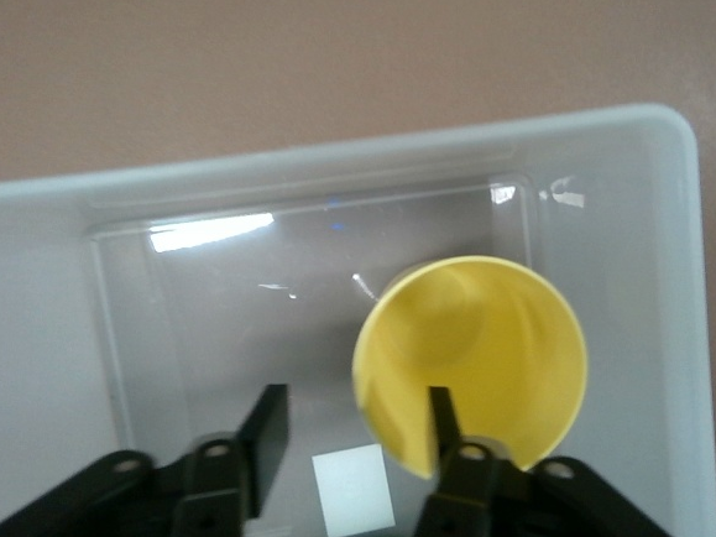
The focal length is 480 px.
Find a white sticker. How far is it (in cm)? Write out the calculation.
Location: (354, 490)
Endpoints: (319, 498), (387, 484)
Apparent size = sqrt((387 - 319)^2 + (498 - 484)^2) = 69 px
Actual size ≈ 3.5 cm
Depth = focal length * actual size / apparent size = 480 * 3.5 / 69 = 24.3 cm
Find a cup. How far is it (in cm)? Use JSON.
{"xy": [482, 354], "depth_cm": 22.1}
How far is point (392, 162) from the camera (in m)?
0.16
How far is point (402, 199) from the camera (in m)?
0.23
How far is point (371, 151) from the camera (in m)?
0.13
